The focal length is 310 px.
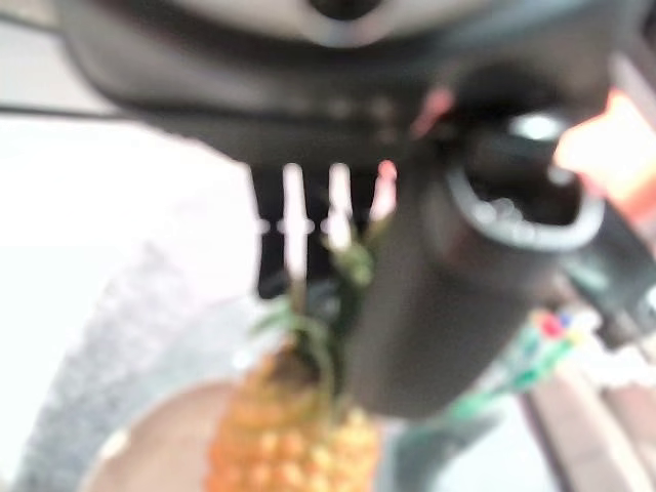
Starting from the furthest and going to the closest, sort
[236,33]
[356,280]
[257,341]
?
[257,341], [356,280], [236,33]

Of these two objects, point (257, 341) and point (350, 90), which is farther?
point (257, 341)

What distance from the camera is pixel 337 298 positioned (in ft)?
0.431

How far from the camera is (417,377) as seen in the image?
0.075 m

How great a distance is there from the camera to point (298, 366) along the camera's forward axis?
0.479 ft

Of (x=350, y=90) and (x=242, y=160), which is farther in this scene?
(x=242, y=160)

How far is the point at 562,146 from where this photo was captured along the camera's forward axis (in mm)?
53

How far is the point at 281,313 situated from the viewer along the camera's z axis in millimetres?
139

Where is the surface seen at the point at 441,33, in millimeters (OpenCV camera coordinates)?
(13, -29, 40)

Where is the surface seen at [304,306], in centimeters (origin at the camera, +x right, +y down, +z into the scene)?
(-1.7, 2.2, 13.8)

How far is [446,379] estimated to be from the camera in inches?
2.84

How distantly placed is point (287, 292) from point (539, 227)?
10.2 cm

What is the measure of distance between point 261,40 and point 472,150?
0.035m

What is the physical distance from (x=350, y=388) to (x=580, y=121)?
9.0cm

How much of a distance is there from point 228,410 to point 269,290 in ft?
0.217

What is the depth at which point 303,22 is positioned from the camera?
0.122ft

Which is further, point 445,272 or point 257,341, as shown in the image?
point 257,341

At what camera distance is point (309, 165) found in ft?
0.229

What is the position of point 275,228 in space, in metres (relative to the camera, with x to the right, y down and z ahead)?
(-0.029, -0.013, 0.131)

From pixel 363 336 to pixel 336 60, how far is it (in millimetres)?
64

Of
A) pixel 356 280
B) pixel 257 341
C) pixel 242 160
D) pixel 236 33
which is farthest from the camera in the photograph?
pixel 257 341

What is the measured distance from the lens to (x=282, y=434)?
138mm

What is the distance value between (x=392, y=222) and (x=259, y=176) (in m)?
0.073
